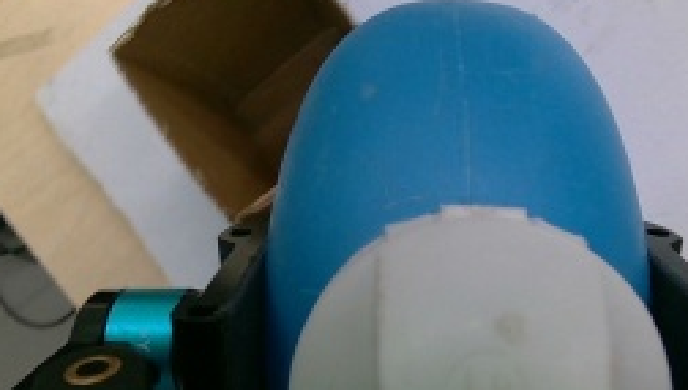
- Is the bottle near (454, 124) nearer the camera than the box near (225, 83), or is it the reverse?
- Going with the bottle.
- Point (9, 61) to the box near (225, 83), how far?
- My estimate is 0.218m.
- Between point (25, 4) and the bottle near (454, 124), what's the distance?
- About 0.519m, straight-line.
